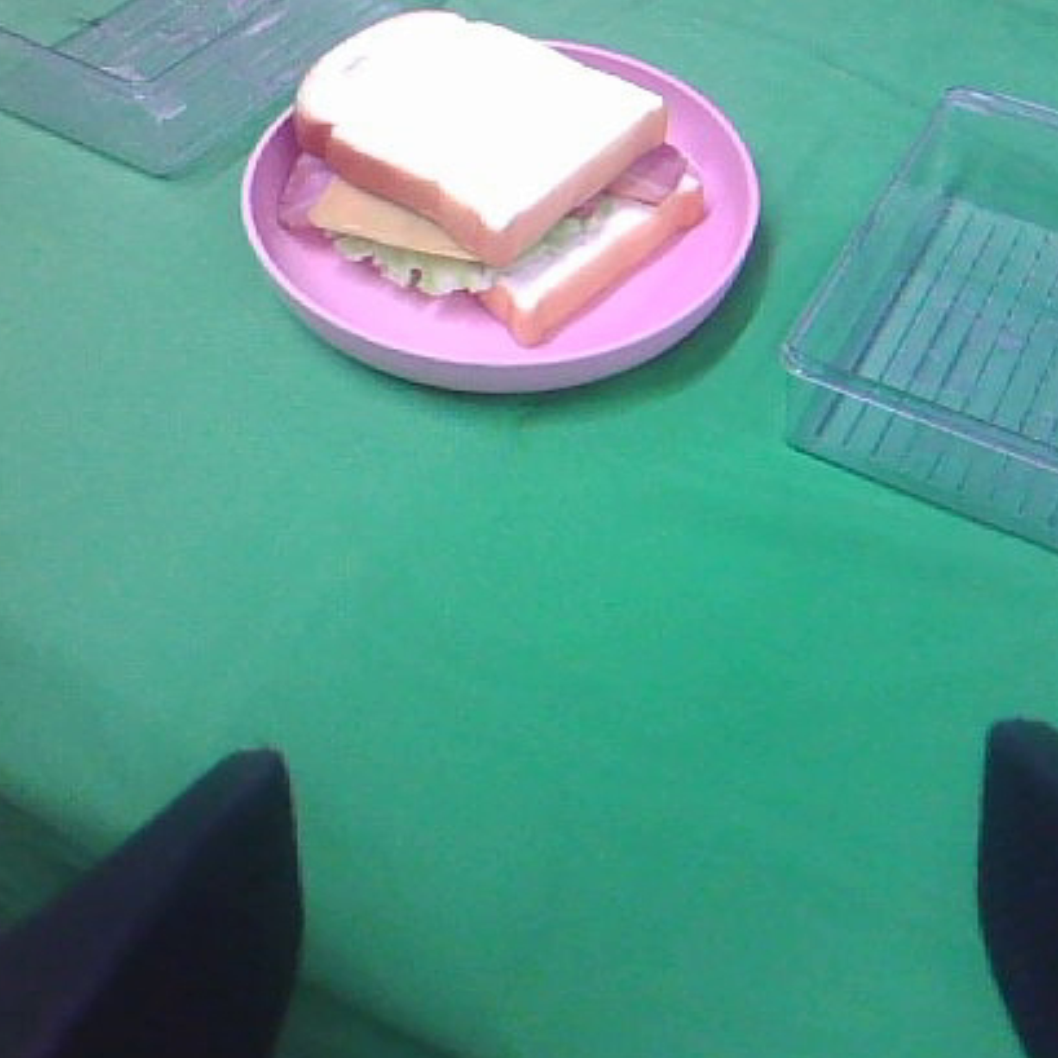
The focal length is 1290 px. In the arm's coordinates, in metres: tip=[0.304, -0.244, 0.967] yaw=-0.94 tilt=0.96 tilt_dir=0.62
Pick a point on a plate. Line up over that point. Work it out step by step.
Plate: at (446, 342)
Going straight down, the gripper lands: below the picture
Offset right in the picture ≈ -0.051 m
Offset up in the picture ≈ 0.276 m
Picture right, in the arm's axes = (cos(yaw), sin(yaw)) = (cos(-0.94), sin(-0.94)) = (0.590, -0.808)
Picture up, in the arm's axes = (-sin(yaw), cos(yaw)) = (0.808, 0.590)
Move = offset right × picture right + offset up × picture up = -0.051 × (0.590, -0.808) + 0.276 × (0.808, 0.590) = (0.193, 0.204) m
Goal = tip + move = (0.304, -0.244) + (0.193, 0.204) = (0.497, -0.040) m
Length of the move = √(0.193² + 0.204²) = 0.281 m
Lined up before the move (within 0.02 m)? 0.281 ≥ 0.02, so no
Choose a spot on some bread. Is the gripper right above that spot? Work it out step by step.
Bread: at (554, 128)
Going straight down, the gripper lands: below the picture
Offset right in the picture ≈ -0.012 m
Offset up in the picture ≈ 0.364 m
Picture right, in the arm's axes = (cos(yaw), sin(yaw)) = (cos(-0.94), sin(-0.94)) = (0.590, -0.808)
Picture up, in the arm's axes = (-sin(yaw), cos(yaw)) = (0.808, 0.590)
Move = offset right × picture right + offset up × picture up = -0.012 × (0.590, -0.808) + 0.364 × (0.808, 0.590) = (0.287, 0.224) m
Goal = tip + move = (0.304, -0.244) + (0.287, 0.224) = (0.591, -0.020) m
Length of the move = √(0.287² + 0.224²) = 0.364 m
Lined up (within 0.02 m)? 0.364 ≥ 0.02, so no
